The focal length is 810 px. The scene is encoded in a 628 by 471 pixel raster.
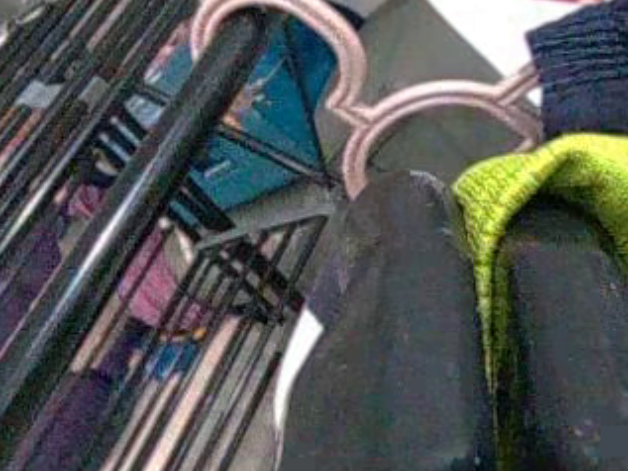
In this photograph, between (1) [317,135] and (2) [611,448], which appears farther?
(1) [317,135]

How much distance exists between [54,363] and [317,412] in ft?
0.627

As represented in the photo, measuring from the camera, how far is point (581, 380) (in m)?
0.060

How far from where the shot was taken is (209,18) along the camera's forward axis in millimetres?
294

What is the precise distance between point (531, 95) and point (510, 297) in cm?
23.7

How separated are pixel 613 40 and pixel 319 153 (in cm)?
74.2

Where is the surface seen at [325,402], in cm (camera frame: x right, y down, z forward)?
(0.1, 1.3, 6.4)

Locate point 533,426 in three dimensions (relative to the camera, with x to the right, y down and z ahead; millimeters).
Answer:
(16, 14, 60)

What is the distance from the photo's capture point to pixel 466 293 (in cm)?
6.7

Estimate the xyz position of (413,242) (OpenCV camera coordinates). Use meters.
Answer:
(0.009, 0.001, 0.072)

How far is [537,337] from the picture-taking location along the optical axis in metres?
0.064

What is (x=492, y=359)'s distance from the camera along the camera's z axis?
7.1 cm

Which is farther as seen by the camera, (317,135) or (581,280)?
(317,135)

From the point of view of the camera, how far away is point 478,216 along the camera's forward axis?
78 mm

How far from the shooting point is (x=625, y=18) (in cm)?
26.3

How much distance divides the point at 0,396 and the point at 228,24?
0.471 ft

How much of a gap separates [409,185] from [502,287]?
0.049ft

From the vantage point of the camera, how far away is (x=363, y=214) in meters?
0.080

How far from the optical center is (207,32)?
29.6cm
